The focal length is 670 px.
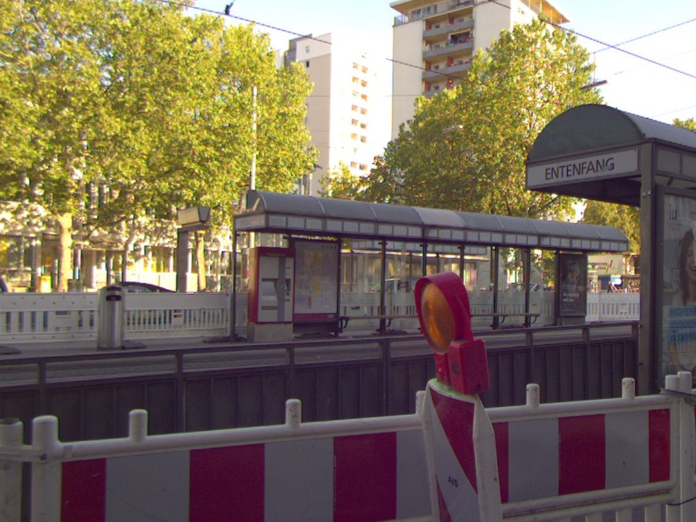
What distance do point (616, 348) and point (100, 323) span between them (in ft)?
32.3

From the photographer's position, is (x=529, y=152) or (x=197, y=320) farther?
(x=197, y=320)

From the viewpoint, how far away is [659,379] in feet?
20.3

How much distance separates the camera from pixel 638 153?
20.4 ft

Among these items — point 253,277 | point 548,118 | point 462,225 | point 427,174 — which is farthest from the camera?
point 427,174

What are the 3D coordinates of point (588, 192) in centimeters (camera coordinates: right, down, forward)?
(298, -82, 815)

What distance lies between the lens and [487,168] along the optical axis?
48.0 meters

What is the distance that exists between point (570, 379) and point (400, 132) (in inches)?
2017

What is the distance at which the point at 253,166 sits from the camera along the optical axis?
3989cm

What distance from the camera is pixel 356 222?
1464cm

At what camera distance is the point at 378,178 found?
52962 mm

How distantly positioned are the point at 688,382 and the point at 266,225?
10.4 metres

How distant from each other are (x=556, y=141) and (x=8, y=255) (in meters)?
40.7

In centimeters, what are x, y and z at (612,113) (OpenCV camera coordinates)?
(263, -141, 652)

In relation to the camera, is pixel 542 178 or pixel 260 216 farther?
pixel 260 216

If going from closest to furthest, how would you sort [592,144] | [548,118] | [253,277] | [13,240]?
[592,144], [548,118], [253,277], [13,240]

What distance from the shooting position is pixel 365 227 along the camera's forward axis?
14.7 meters

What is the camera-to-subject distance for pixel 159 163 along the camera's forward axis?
109ft

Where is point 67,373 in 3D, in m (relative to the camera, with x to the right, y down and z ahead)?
(-4.11, 1.60, 10.29)

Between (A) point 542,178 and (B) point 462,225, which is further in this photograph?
(B) point 462,225

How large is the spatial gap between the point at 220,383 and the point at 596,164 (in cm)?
566

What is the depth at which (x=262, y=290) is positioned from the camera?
14.6 metres

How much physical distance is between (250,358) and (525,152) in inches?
262
